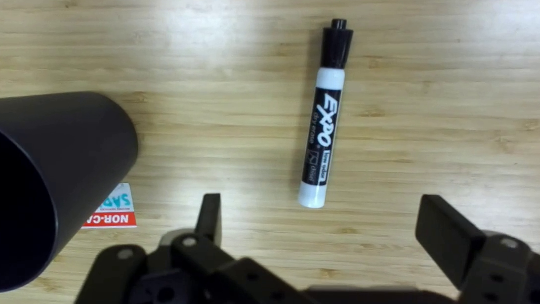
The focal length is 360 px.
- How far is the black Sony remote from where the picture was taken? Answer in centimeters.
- not in this picture
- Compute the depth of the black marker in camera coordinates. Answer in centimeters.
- 23.6 centimetres
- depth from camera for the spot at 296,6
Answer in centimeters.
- 23.2 centimetres
